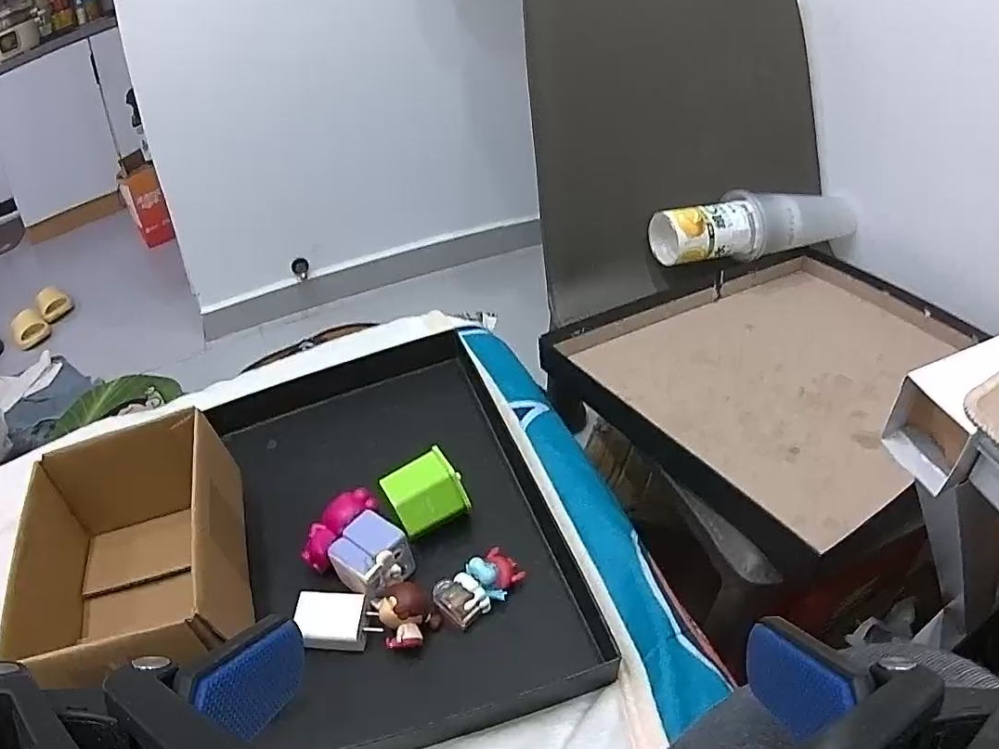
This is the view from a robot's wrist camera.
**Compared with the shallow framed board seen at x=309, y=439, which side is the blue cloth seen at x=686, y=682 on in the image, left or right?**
Right

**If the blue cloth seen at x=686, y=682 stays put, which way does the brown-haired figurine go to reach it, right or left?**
Right

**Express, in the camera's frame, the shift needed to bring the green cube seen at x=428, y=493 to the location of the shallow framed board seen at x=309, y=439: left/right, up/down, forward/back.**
Left 122 millimeters; up 41 millimeters; forward 111 millimeters

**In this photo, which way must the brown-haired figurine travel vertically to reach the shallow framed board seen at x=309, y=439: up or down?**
Up

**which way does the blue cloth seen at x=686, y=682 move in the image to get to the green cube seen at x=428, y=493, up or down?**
Up

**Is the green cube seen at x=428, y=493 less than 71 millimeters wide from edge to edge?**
Yes

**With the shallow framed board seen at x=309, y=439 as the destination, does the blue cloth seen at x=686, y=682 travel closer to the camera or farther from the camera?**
Farther

